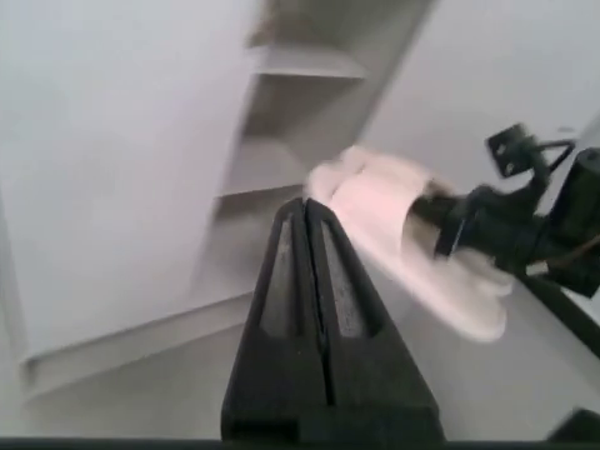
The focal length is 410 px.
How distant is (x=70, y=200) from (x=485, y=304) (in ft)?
1.36

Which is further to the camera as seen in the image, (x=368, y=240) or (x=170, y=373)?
(x=170, y=373)

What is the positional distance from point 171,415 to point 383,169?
2.224ft

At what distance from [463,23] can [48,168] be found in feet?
1.79

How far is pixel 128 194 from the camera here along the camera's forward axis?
1.512 ft

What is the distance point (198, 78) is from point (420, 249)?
285 mm

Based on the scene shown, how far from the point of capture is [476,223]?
0.33 m

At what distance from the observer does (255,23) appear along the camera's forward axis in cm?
43.0

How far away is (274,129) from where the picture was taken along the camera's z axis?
2.609ft

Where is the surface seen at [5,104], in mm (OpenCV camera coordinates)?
(-243, -100, 317)

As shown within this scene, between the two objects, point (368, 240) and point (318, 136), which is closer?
point (368, 240)

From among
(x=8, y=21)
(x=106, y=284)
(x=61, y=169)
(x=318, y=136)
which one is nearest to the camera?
(x=8, y=21)

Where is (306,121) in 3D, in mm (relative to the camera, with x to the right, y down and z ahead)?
(10, -182, 720)

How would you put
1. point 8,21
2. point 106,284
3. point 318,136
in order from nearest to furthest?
point 8,21 → point 106,284 → point 318,136

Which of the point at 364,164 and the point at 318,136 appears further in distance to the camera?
the point at 318,136

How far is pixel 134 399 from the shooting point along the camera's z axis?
0.78m

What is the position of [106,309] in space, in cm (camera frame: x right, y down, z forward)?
(-28.1, 12.2, 56.7)

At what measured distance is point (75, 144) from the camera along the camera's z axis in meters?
0.38

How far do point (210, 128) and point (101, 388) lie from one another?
58.9 cm

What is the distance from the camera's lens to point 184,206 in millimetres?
536

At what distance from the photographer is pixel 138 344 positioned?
2.475 feet

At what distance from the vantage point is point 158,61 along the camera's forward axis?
387 mm

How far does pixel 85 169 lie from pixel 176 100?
0.391ft
